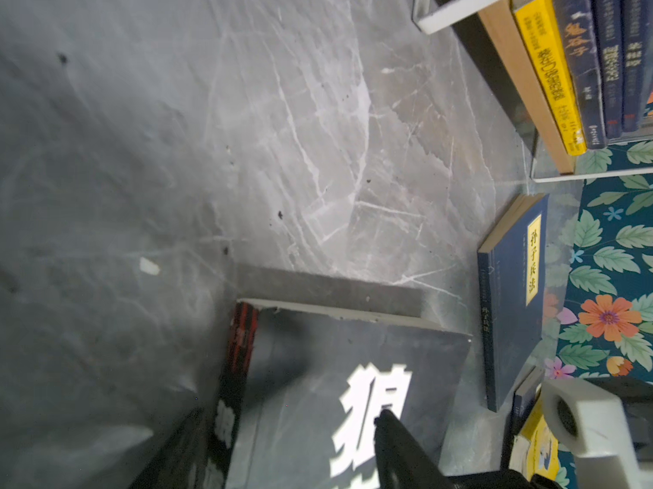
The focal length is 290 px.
From the tips of the fingers, how far forward along the approach axis is the yellow label at (532, 234)? In centimetres, please. Roughly is fine. Answer in JSON.
Answer: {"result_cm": 22}
Across and up/down, how far is the yellow-spined book at (556, 67) from where the TCP is pointing? In centimetres, please. Roughly is fine. Answer in JSON. Positive means right and up.
Answer: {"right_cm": 16, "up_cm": 11}
how much left or right till im lined up with the navy book at (509, 254)
In centimetres, please. Roughly is fine. Answer in JSON. Use signs: + is right.
Answer: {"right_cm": 21}
Along the direction of approach, how far does the yellow-spined book at (556, 67) lie ahead of the tips? In centimetres, please. Roughly is fine. Answer in JSON.
Answer: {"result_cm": 14}
How far does the arm still need to advance before the fingertips are even with the navy book at (509, 254)? In centimetres, please. Roughly is fine. Answer in JSON.
Answer: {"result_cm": 18}
What lateral correction lines the TCP up with the yellow label at (532, 234)? In centimetres, please. Roughly is fine. Answer in JSON. Use signs: + is right.
Answer: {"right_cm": 25}
